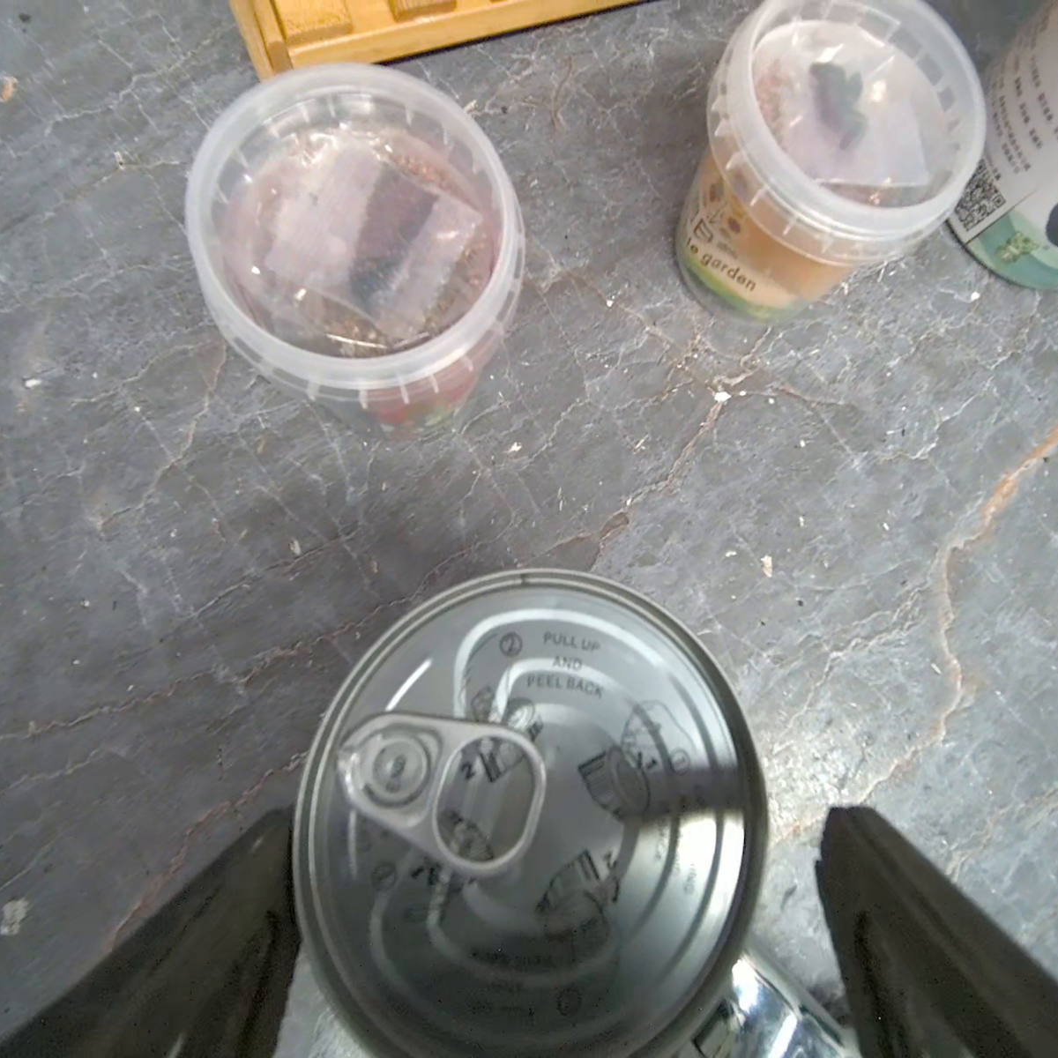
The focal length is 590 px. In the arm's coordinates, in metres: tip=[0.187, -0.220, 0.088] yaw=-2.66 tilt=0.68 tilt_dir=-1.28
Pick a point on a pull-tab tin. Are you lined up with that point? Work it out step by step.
Pull-tab tin: pixel (526, 805)
Going straight down, the gripper lands at: (559, 846)
Error right in the image: about -0.005 m
Error up in the image: about 0.007 m
Image right, in the arm's axes = (cos(yaw), sin(yaw)) = (cos(-2.66), sin(-2.66)) = (-0.886, -0.463)
Image up, in the arm's axes = (-sin(yaw), cos(yaw)) = (0.463, -0.886)
Move = error right * image right + error up * image up = -0.005 * (-0.886, -0.463) + 0.007 * (0.463, -0.886) = (0.008, -0.004) m
New position = tip + move = (0.187, -0.220) + (0.008, -0.004) = (0.195, -0.224) m
Length of the move = sqrt(0.008^2 + (-0.004)^2) = 0.009 m
Lined up (within 0.02 m)? 0.009 < 0.02, so yes
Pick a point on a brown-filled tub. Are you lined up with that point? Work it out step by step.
Brown-filled tub: pixel (830, 155)
Going straight down, the gripper lands at: (559, 846)
Error right in the image: about 0.072 m
Error up in the image: about 0.142 m
Image right, in the arm's axes = (cos(yaw), sin(yaw)) = (cos(-2.66), sin(-2.66)) = (-0.886, -0.463)
Image up, in the arm's axes = (-sin(yaw), cos(yaw)) = (0.463, -0.886)
Move = error right * image right + error up * image up = 0.072 * (-0.886, -0.463) + 0.142 * (0.463, -0.886) = (0.002, -0.159) m
New position = tip + move = (0.187, -0.220) + (0.002, -0.159) = (0.189, -0.379) m
Length of the move = sqrt(0.002^2 + (-0.159)^2) = 0.159 m
Lined up (within 0.02 m)? 0.159 >= 0.02, so no
